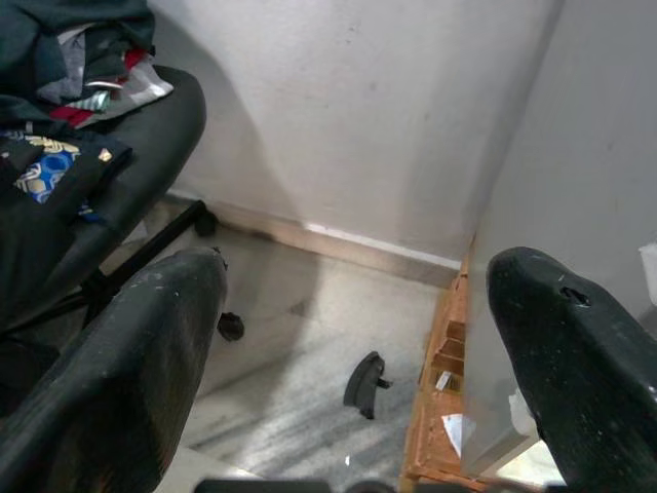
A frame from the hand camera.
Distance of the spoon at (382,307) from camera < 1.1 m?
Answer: I can't see the spoon here.
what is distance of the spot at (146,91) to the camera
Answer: Somewhere near 0.57 m.
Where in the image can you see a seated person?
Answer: I don't see a seated person.
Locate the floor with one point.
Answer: (299,402)
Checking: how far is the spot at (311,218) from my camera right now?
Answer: Around 0.92 m.
